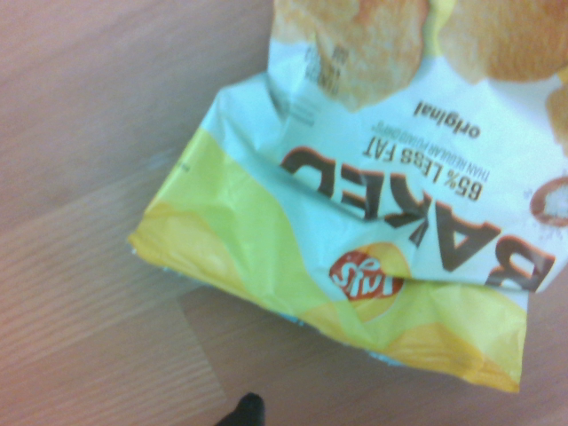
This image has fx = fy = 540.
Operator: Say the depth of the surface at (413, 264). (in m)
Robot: 0.13 metres.
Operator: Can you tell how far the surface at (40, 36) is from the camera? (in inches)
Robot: 6 inches.
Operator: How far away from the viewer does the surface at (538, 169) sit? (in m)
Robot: 0.13 metres.
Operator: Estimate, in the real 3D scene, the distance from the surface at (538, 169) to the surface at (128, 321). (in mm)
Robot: 123 millimetres.
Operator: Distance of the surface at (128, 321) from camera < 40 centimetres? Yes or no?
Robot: Yes.
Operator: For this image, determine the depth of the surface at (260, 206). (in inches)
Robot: 5 inches.
